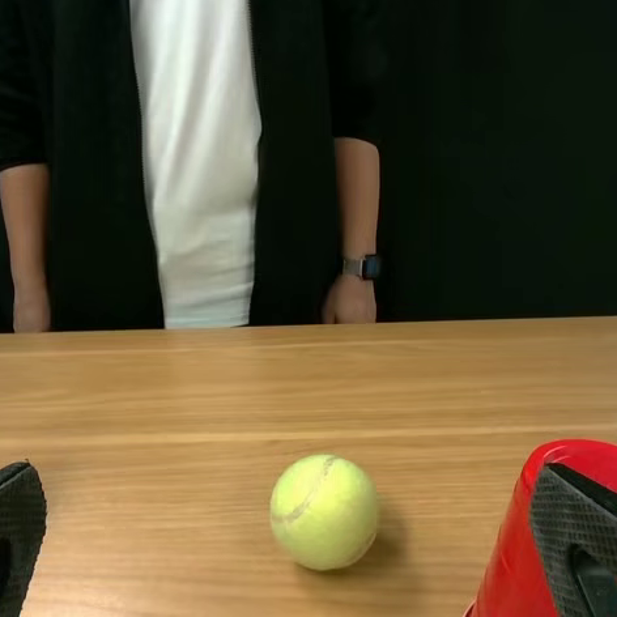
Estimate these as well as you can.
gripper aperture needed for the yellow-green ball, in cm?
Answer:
Something like 6.4 centimetres.
